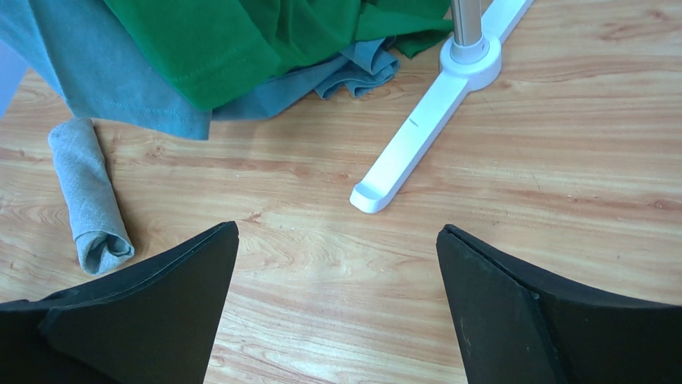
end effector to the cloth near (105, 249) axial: 12.2 cm
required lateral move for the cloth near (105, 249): left
